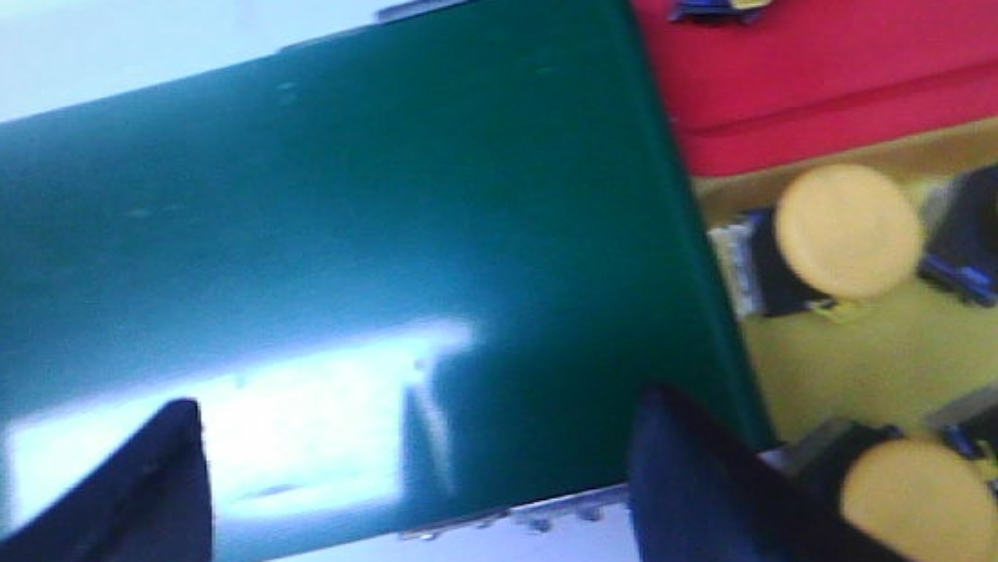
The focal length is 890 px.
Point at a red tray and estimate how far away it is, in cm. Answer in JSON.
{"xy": [875, 46], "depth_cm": 33.0}
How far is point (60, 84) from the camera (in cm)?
36.1
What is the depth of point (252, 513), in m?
0.26
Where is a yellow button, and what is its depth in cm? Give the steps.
Location: (850, 238)
Edge pixels: (849, 165), (849, 298)
Size in the image = 298 - 165 = 133 px
True size: about 3.7 cm
Distance from the camera = focal length * true size / size in the image = 890 * 3.7 / 133 = 24.8 cm
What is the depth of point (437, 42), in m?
0.28
